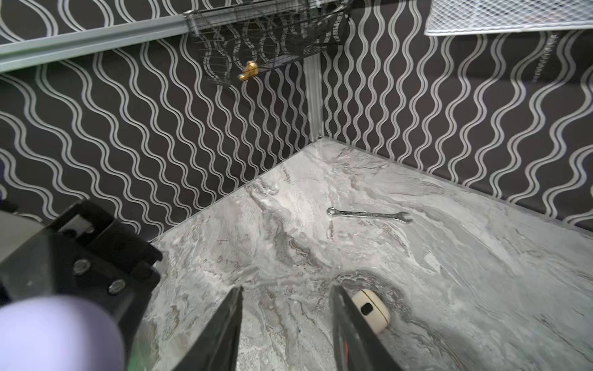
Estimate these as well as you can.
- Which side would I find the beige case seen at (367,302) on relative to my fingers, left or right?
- Should be right.
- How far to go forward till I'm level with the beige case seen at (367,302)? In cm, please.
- The beige case seen at (367,302) is 14.1cm ahead.
